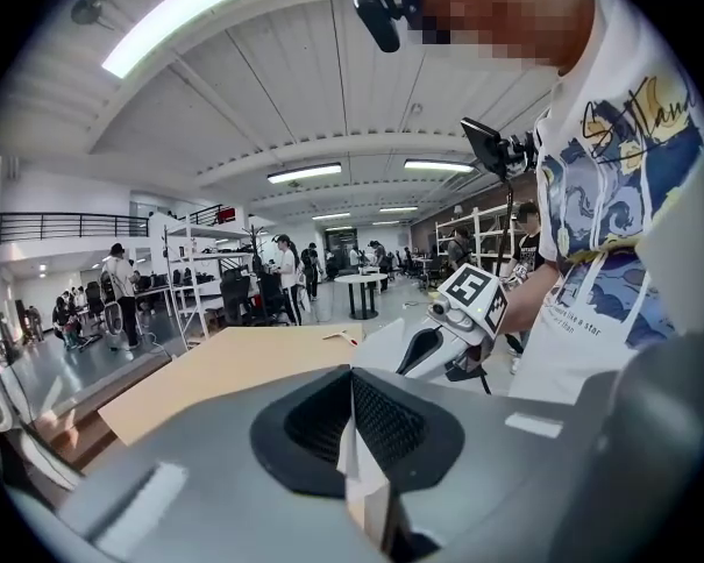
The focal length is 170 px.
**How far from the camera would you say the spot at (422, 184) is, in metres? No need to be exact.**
It's 3.91 metres away.

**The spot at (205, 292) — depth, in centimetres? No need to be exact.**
Close to 487 centimetres.

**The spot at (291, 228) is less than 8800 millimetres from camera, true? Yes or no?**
yes

